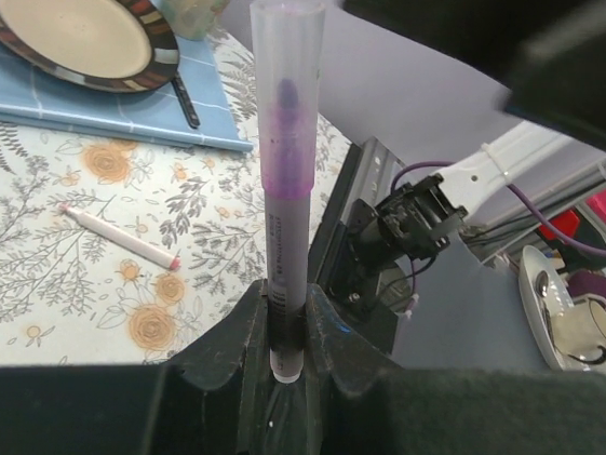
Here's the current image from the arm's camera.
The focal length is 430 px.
the camera and the spot at 135,44 less than 0.8 meters apart? -> yes
How far from the camera would you say the spot at 5,320 is (m)? Answer in a sentence. -> I'd estimate 0.289 meters.
Where along the depth axis is the spot at 407,262, counting from the camera (m)? Answer in a sentence. -> The depth is 0.649 meters.
